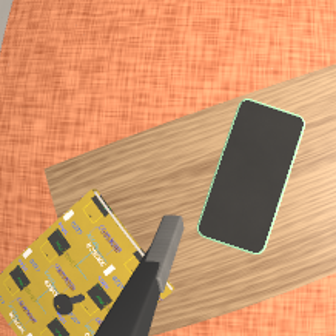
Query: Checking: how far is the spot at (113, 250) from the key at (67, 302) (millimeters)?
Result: 86 millimeters
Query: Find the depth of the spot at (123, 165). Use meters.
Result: 0.436 meters
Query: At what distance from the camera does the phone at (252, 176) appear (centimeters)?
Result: 39.8 centimeters
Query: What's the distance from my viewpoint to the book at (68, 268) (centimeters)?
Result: 42.5 centimeters
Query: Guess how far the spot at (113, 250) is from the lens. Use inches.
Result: 16.3 inches
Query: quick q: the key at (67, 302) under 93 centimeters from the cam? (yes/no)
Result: yes
